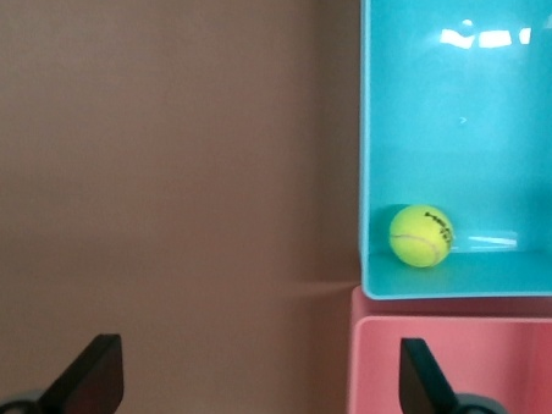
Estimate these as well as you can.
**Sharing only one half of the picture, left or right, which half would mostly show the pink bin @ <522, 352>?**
right

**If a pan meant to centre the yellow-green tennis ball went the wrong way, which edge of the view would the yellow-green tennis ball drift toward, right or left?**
right

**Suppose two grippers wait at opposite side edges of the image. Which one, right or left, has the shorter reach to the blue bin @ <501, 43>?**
right

